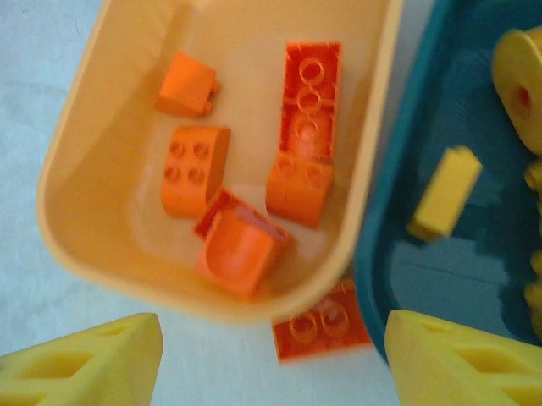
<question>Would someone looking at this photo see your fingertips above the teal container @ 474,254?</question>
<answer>No.</answer>
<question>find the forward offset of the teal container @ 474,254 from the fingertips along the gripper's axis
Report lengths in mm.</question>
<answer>75 millimetres more.</answer>
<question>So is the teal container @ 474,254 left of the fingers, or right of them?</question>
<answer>Should be right.</answer>
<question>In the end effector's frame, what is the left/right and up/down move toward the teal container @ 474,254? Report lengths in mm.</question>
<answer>It's 106 millimetres to the right and 26 millimetres down.</answer>
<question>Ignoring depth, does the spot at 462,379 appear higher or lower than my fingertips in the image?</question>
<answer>The spot at 462,379 is lower in the image.</answer>
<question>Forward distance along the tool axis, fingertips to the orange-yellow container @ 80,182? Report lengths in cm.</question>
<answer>Roughly 10.8 centimetres ahead of the tips.</answer>
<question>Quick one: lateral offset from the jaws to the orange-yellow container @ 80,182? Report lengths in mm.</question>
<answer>Something like 109 millimetres to the left.</answer>
